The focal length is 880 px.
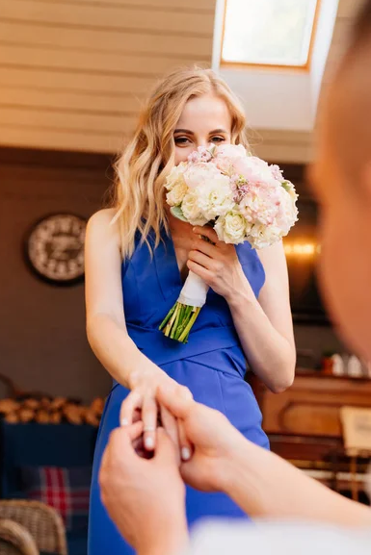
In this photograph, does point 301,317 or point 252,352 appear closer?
point 252,352

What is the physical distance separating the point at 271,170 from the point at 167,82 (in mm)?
405

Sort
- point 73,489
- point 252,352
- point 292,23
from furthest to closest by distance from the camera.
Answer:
point 292,23 > point 73,489 > point 252,352

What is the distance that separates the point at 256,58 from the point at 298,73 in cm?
42

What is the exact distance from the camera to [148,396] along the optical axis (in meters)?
1.34

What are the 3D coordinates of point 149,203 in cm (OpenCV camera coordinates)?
(-9, -20, 232)

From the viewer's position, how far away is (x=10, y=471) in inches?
257

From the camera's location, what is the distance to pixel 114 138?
772 cm

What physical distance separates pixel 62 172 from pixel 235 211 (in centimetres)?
636

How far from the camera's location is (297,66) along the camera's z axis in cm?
772

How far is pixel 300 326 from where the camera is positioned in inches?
325

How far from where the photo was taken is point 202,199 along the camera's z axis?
2.13 meters

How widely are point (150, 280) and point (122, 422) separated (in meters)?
1.01

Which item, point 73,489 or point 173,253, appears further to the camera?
point 73,489

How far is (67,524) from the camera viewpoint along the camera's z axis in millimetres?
6103

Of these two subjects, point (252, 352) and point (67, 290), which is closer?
point (252, 352)

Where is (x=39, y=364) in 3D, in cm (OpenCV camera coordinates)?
(-135, 81, 822)

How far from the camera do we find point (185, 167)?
220 centimetres

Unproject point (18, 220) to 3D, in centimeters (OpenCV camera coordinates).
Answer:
(-156, -53, 825)

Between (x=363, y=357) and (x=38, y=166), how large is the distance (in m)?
7.89

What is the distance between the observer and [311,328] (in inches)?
325

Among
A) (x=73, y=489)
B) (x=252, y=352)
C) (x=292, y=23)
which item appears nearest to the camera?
(x=252, y=352)

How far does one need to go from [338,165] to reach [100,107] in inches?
275
